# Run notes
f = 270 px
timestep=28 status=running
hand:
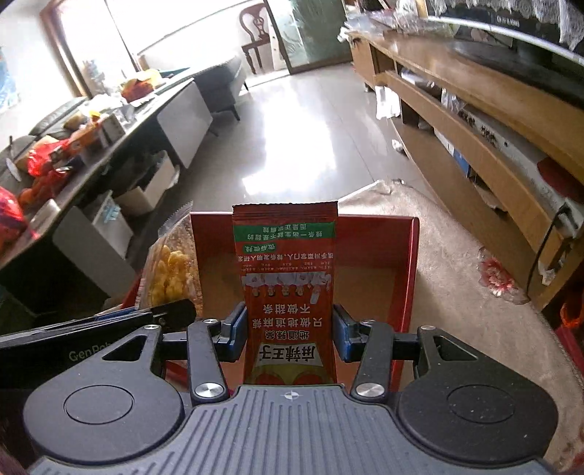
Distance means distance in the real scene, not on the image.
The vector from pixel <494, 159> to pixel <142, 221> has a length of 36.4 inches.
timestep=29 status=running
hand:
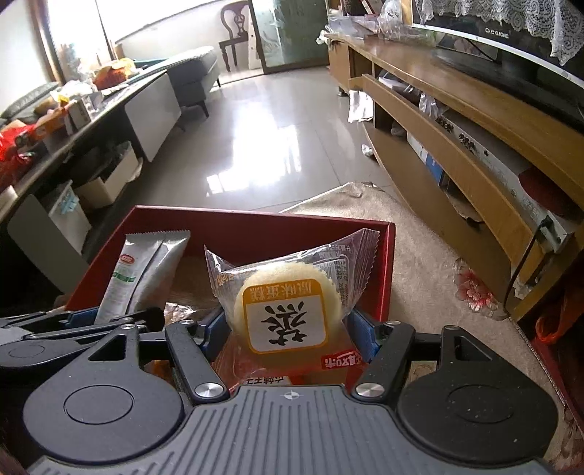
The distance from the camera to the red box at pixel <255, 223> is 9.3 inches.
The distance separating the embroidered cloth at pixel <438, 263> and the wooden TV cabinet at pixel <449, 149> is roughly 8.5 inches.
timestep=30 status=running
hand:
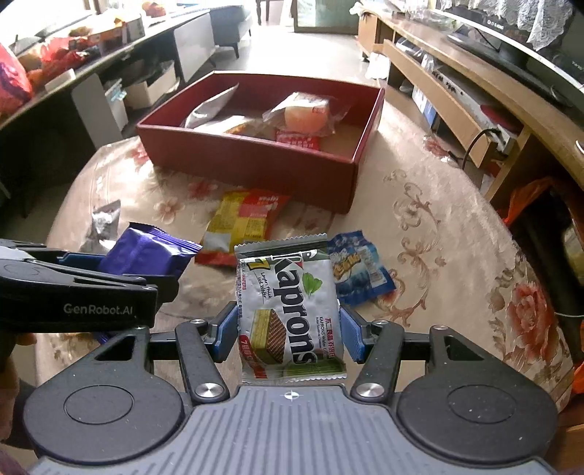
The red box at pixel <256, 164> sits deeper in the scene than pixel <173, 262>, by 3.4 inches.
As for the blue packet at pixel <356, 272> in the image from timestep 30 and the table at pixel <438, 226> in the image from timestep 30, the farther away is the table.
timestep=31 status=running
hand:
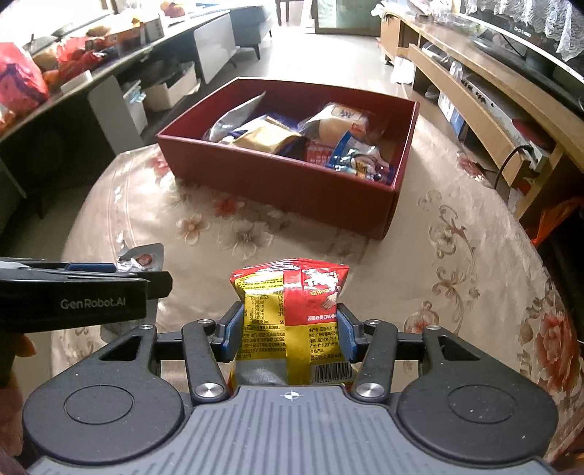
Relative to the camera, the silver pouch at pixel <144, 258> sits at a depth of 7.0 inches.
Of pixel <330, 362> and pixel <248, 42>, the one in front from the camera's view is pixel <330, 362>.
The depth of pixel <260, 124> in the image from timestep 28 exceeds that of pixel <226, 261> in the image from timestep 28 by 42.2 inches.
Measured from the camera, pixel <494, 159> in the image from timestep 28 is 11.3 inches away.
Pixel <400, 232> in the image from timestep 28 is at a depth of 8.9 inches.
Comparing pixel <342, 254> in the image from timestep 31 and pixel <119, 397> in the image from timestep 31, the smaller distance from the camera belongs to pixel <119, 397> in the image from timestep 31.
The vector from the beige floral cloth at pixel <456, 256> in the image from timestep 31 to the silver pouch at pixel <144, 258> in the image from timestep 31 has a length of 10.9 inches.
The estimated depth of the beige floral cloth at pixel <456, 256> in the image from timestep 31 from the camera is 9.3 inches.
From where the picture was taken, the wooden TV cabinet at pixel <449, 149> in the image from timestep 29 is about 13.6 inches away.
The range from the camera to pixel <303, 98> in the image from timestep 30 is 12.6 inches.
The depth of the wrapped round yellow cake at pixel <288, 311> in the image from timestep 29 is 4.0 inches.
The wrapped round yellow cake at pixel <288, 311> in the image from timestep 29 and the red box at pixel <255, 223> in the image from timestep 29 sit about 5.7 inches from each other.
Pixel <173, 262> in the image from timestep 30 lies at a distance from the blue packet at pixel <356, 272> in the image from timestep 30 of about 5.7 inches.
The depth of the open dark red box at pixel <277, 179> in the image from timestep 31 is 9.8 inches.
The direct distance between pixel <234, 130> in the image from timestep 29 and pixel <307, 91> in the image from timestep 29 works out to 24.4 inches.
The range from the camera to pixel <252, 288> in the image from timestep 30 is 5.3 inches.
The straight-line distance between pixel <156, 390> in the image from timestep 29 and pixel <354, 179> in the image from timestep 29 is 33.0 inches.
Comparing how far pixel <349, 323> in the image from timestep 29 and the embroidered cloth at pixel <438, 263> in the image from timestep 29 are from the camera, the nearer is pixel <349, 323> in the image from timestep 29.
